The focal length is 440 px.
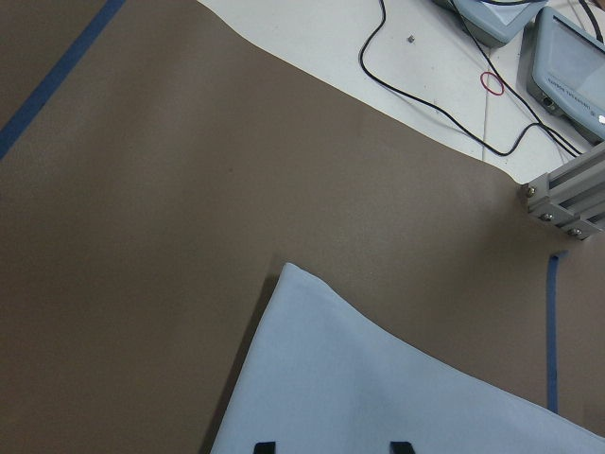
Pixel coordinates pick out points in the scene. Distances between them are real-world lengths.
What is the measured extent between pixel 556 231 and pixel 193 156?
31.8cm

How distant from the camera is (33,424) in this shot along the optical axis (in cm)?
20.1

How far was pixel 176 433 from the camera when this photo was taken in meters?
0.222

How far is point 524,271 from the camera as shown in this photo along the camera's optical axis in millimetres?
362

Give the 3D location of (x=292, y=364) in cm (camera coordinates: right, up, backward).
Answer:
(-0.6, -7.9, -25.7)

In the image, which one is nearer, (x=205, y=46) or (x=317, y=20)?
(x=205, y=46)

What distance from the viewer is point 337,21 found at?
568 mm

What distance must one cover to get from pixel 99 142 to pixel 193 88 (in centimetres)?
7.8

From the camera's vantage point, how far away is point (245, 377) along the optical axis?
24.4 cm

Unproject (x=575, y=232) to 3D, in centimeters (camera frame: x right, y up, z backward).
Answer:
(23.9, -0.2, -38.6)

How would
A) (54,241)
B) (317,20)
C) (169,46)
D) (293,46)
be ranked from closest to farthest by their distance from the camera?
(54,241)
(169,46)
(293,46)
(317,20)

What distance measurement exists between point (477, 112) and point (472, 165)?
0.850 ft

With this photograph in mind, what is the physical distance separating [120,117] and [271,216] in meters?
0.114

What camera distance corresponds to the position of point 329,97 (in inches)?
13.99

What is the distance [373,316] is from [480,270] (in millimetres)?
108

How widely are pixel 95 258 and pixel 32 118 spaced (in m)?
0.094

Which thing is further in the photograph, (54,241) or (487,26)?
(487,26)

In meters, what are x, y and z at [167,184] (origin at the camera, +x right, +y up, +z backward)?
(-0.084, 0.028, -0.273)

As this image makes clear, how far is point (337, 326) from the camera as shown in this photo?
0.912ft

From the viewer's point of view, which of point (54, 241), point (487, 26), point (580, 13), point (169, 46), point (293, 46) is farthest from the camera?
point (580, 13)

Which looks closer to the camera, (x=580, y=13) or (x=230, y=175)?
(x=230, y=175)

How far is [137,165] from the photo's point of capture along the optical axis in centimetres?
27.1

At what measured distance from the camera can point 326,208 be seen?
1.024ft
